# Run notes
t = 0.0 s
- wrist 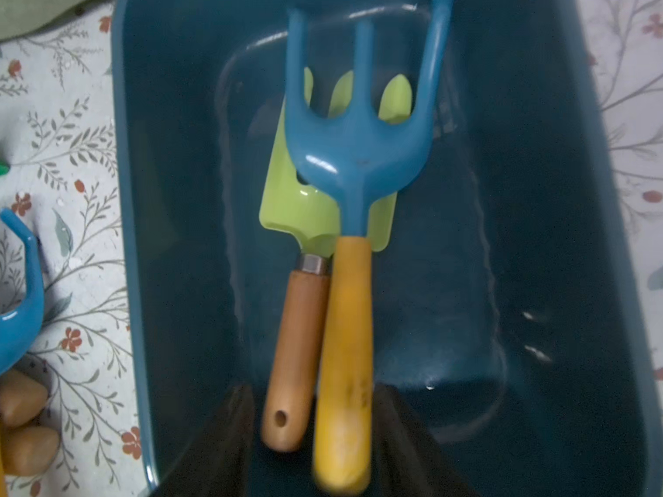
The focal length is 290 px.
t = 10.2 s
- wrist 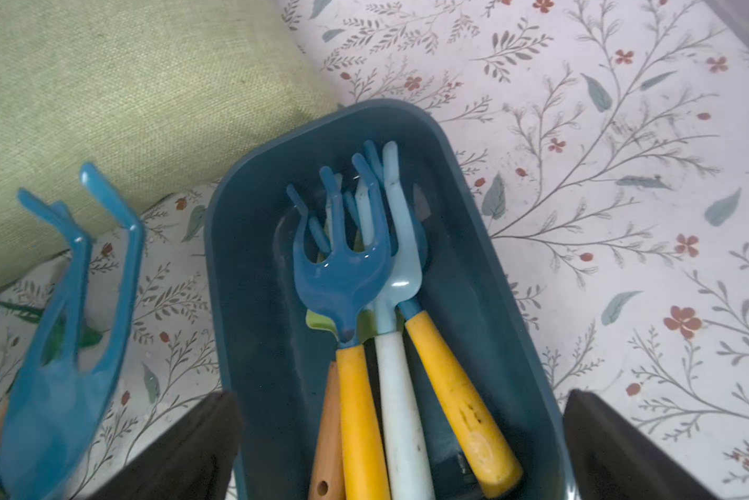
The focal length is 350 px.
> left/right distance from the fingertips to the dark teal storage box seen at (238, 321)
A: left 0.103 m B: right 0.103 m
A: left 0.103 m
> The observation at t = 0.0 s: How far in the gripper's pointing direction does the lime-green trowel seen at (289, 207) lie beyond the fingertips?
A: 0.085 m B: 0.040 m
A: 0.085 m
